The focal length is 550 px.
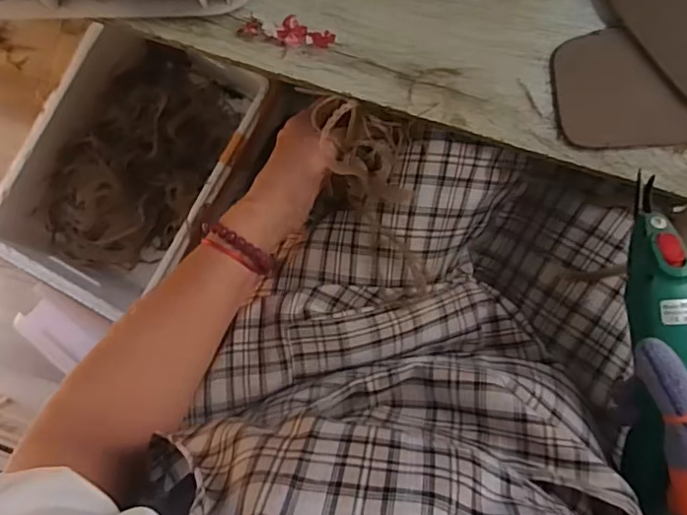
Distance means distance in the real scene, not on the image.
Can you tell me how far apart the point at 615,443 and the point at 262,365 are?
27.8 centimetres

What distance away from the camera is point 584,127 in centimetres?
40.5

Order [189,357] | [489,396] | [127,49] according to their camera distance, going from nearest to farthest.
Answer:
[489,396], [189,357], [127,49]

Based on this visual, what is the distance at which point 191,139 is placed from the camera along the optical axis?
2.668ft

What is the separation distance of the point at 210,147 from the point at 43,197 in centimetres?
26.4

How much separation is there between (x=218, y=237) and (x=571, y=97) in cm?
27.7

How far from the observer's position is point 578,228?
0.455m

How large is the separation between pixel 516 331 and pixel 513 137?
6.28 inches

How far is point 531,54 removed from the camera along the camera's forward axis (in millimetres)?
404

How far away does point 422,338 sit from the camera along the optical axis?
0.432 metres

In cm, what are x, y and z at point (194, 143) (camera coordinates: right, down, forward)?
(-22.0, -17.0, 81.8)

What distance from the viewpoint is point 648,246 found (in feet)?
1.221

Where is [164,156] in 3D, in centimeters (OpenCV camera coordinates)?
(-26.7, -15.2, 82.4)

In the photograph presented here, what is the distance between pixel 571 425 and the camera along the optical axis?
0.372m

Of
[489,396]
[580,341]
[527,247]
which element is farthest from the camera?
[527,247]

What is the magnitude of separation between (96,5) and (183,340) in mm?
240

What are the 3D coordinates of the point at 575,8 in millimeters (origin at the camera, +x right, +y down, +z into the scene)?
(170, -183, 401)

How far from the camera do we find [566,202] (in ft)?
1.537

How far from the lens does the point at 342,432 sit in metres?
0.280

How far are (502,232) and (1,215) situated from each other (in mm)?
687

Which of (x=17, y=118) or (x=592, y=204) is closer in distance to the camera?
(x=592, y=204)

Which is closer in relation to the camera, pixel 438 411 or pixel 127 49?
pixel 438 411

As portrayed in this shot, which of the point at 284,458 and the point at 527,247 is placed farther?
the point at 527,247
